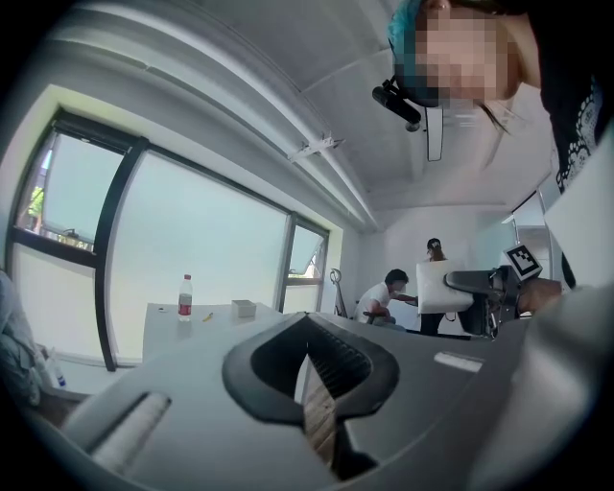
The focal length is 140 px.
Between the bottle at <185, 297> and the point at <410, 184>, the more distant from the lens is the point at <410, 184>.
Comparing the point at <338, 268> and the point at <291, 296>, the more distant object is the point at <338, 268>.
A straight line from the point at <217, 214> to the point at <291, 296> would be 1.38 m long.
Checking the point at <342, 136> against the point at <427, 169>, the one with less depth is the point at <342, 136>.
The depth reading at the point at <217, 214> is 1.18 m.
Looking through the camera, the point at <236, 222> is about 1.34 m away.
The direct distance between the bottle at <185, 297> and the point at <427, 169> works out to 4.15 m.
